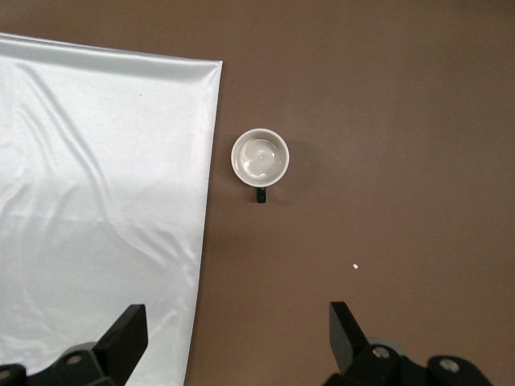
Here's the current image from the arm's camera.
(1) The cup at column 260, row 154 — how far ahead of the fingertips along the approach axis?
(A) 0.288 m
(B) 0.441 m
(C) 0.188 m
Solution: B
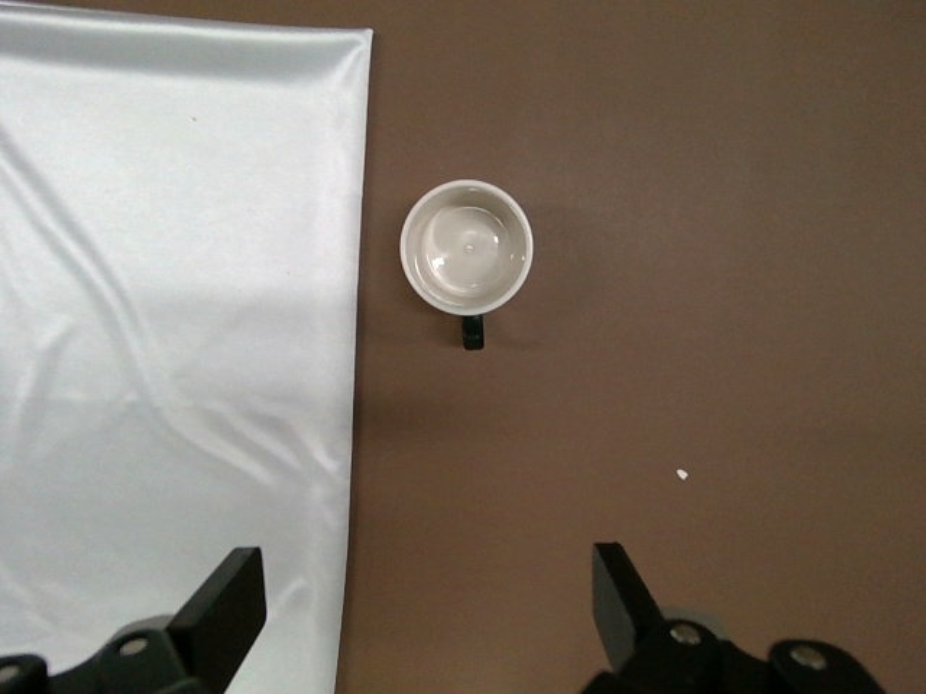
(2) The cup at column 468, row 242 — how far ahead of the fingertips along the approach axis?
(A) 1.361 m
(B) 0.165 m
(C) 0.333 m
(D) 0.674 m
Solution: C
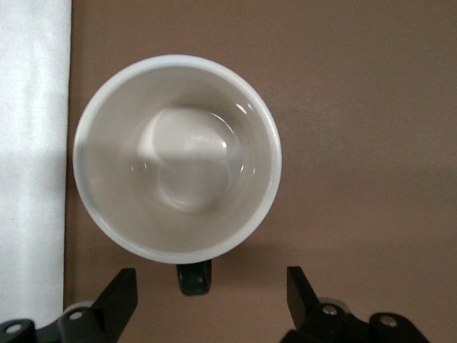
(3) The cup at column 176, row 151 — how far ahead of the fingertips along the approach axis?
(A) 0.016 m
(B) 0.055 m
(C) 0.030 m
Solution: B
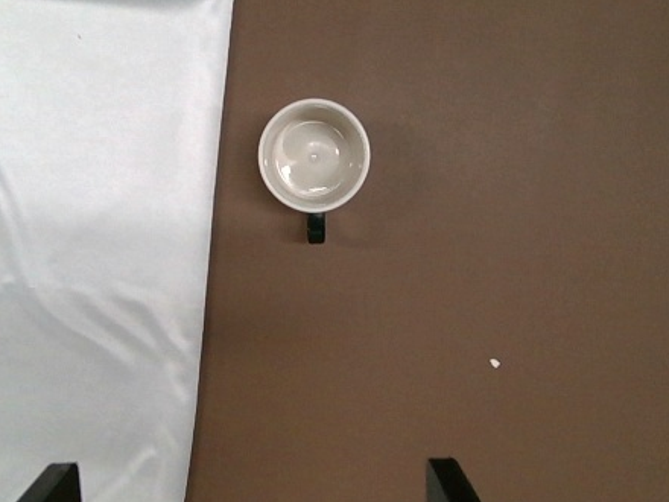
(4) The cup at column 315, row 152 — how far ahead of the fingertips along the approach axis?
(A) 0.165 m
(B) 0.701 m
(C) 0.267 m
(D) 0.433 m
Solution: D
